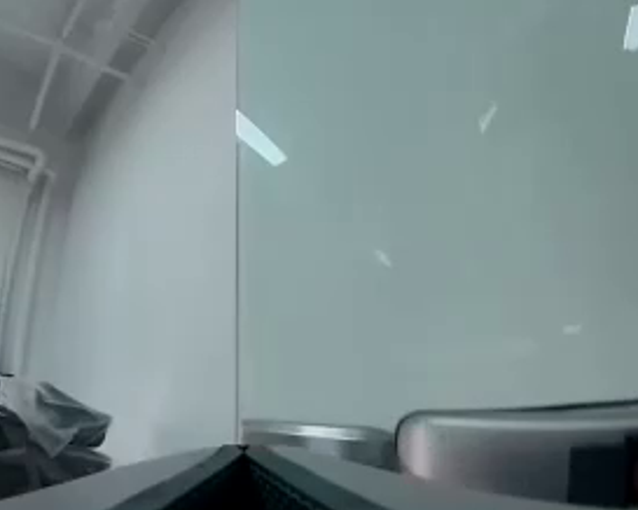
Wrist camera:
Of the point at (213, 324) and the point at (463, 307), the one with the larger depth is the point at (213, 324).
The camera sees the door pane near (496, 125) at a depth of 0.34 meters.
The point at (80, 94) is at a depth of 2.64 meters.
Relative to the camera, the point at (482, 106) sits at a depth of 0.35 meters.
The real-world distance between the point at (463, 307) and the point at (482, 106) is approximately 0.20 meters.
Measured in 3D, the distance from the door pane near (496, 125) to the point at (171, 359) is 1.26 meters.
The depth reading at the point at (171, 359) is 1.22 meters.
